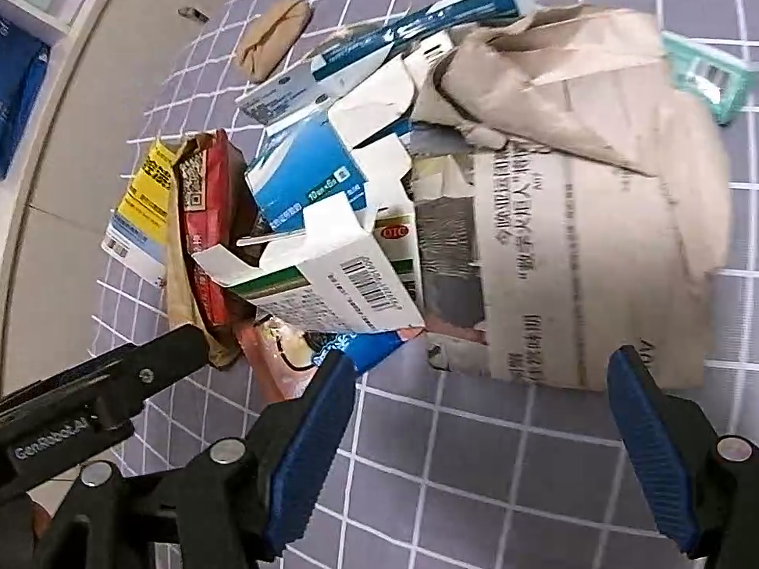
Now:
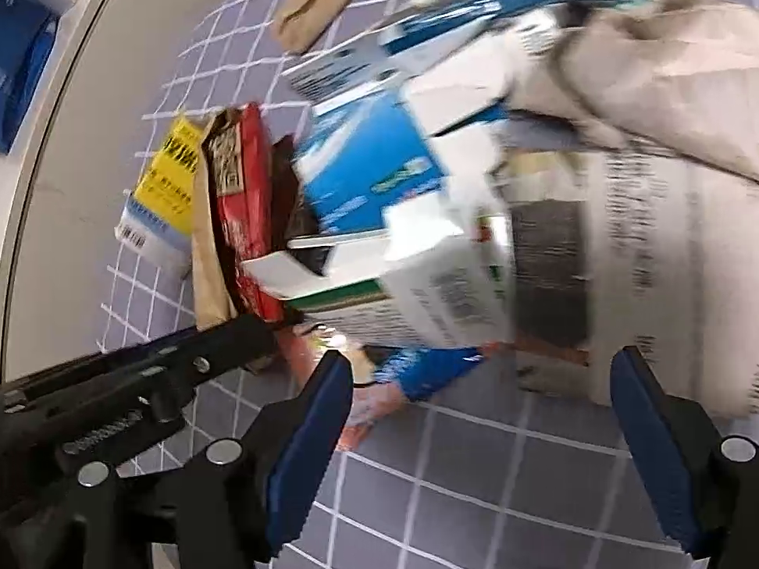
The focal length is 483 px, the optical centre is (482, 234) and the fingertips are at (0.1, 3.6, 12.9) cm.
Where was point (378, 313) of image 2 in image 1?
[303, 298]
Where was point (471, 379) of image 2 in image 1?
[393, 361]
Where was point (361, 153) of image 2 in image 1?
[297, 166]
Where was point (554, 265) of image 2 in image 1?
[452, 254]
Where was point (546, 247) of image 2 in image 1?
[444, 239]
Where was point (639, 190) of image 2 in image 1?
[519, 183]
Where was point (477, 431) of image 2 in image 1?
[400, 408]
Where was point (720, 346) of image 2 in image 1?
[601, 323]
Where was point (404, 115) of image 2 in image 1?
[330, 131]
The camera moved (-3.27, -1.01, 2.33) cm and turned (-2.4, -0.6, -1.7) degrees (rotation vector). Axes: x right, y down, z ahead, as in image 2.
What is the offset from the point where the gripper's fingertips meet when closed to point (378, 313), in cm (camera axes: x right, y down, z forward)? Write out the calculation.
Match in image 1: (303, 298)
Lens distortion: too large to triangulate
Depth by eye ~ 15.7 cm
Right of the camera = (x - centre x) * depth / focal length = (378 - 482) * 15.7 / 483 = -3.4 cm
Down from the camera = (y - centre y) * depth / focal length = (313 - 234) * 15.7 / 483 = 2.6 cm
From the fingertips = (right, down, depth) - fingertips = (-3.4, 2.6, 15.7) - (0.1, 3.6, 12.9) = (-3.5, -1.0, 2.8) cm
Would closing now pinch that exact spot? no
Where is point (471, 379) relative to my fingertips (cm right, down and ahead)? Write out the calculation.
Match in image 1: (393, 361)
Lens distortion: small
Without the rotation = (393, 361) rotated by (2.4, 0.6, 1.7) degrees = (396, 337)
Shift in x = 396 - 471 = -75 px
Pixels from centre = 396 - 482 = -86 px
Depth = (focal length * move right - pixels from centre * move ahead) / shift = (483 * (-3.27) - (-86) * 2.33) / (-75) = (-1579.41 - (-200.38)) / (-75) = -1379.03 / (-75) = 18.4 cm
Right of the camera ~ -0.4 cm
Down from the camera ~ 5.7 cm
From the fingertips = (right, down, depth) - fingertips = (-0.4, 5.7, 18.4) - (0.1, 3.6, 12.9) = (-0.5, 2.1, 5.5) cm
Would closing now pinch that exact spot? no
